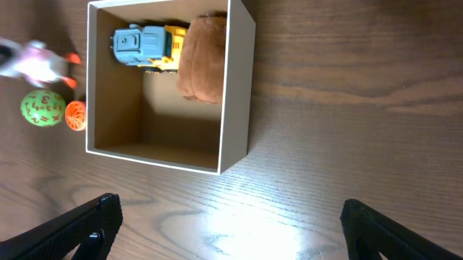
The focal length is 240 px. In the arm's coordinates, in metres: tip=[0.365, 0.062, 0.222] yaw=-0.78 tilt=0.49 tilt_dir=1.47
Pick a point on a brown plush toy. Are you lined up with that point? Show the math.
Brown plush toy: pixel (201, 67)
Where the gripper would land: (286, 145)
Error right in the picture: about -0.083 m
Error up in the picture: about 0.094 m
Picture right, in the arm's axes = (cos(yaw), sin(yaw)) = (cos(-0.78), sin(-0.78)) = (0.711, -0.703)
Picture up, in the arm's axes = (-sin(yaw), cos(yaw)) = (0.703, 0.711)
Move = error right * picture right + error up * picture up = -0.083 * (0.711, -0.703) + 0.094 * (0.703, 0.711) = (0.007, 0.125) m
New position = tip + move = (0.365, 0.062) + (0.007, 0.125) = (0.372, 0.187) m
Distance to move = sqrt(0.007^2 + 0.125^2) = 0.125 m
Lined up (within 0.02 m)? 0.125 >= 0.02, so no
